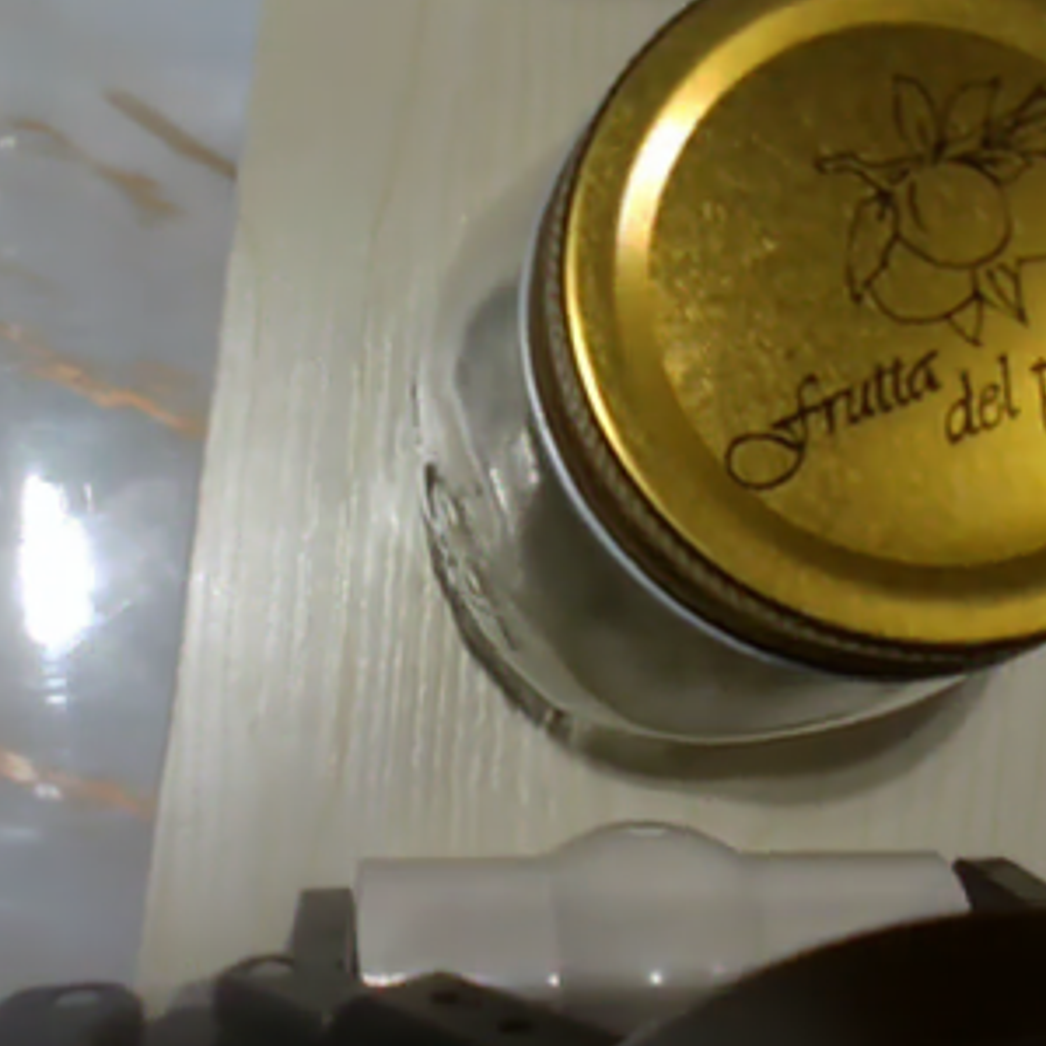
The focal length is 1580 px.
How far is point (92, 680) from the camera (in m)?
0.357
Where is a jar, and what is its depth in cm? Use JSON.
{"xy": [851, 362], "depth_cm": 14.7}
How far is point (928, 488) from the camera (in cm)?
14.7
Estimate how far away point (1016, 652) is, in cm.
15.0
